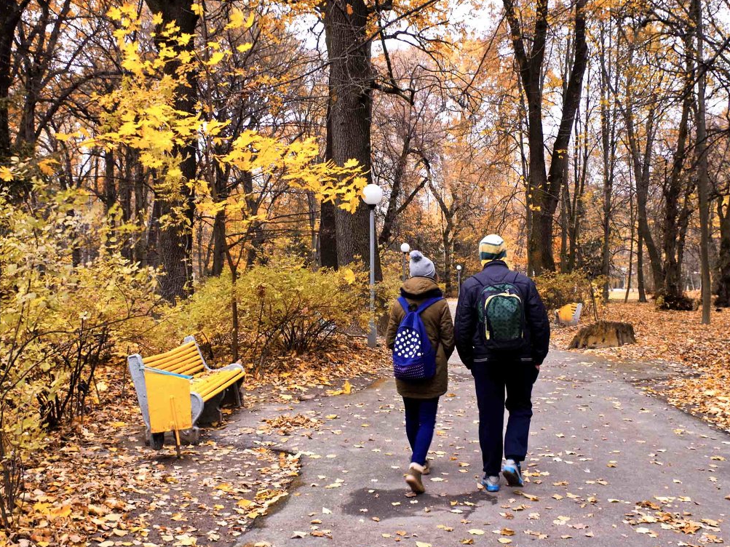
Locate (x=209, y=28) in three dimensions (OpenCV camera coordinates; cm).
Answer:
(-426, -675, 1656)

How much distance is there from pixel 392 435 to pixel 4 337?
3.54 m

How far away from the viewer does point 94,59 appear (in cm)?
1800

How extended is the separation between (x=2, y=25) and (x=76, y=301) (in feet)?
30.6

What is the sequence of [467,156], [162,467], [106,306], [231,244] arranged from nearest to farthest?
[162,467] < [106,306] < [231,244] < [467,156]

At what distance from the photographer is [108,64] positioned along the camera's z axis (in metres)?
18.3

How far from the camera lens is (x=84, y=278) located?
5992mm

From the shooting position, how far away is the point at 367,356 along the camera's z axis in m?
10.5

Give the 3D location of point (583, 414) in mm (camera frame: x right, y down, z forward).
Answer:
(2564, 1661, 6893)

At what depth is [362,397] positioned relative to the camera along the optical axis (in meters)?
7.76

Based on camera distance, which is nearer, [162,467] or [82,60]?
[162,467]

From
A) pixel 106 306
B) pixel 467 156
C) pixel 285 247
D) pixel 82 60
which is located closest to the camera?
pixel 106 306

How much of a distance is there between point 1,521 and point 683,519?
4146 millimetres

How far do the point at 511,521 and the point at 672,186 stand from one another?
20.7m

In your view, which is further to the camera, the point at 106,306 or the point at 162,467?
the point at 106,306

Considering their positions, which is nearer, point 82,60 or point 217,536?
point 217,536

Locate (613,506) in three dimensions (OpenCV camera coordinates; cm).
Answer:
(171, 160, 403)

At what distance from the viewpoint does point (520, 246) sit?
38742mm

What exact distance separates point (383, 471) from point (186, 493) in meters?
1.52

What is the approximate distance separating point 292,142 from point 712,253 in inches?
1593

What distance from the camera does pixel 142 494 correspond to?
4.20 meters

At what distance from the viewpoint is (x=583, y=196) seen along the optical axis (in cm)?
2493

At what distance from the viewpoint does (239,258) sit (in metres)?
9.20
